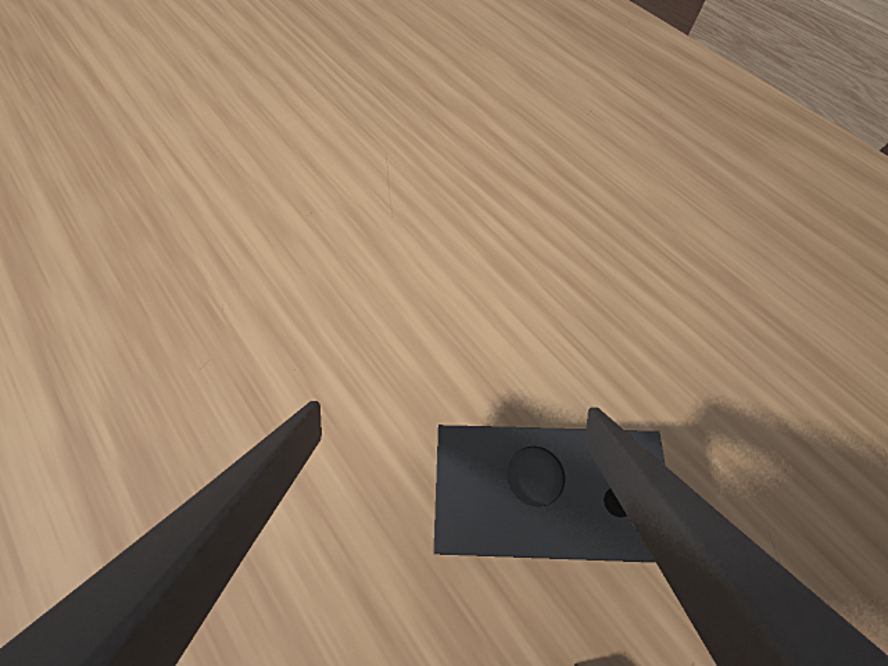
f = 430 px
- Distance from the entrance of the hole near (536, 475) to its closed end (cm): 0.4
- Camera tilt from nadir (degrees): 23
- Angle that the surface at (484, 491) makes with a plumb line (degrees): 90
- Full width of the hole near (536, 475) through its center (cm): 2.2
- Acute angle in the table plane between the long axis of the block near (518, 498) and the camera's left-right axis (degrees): 2
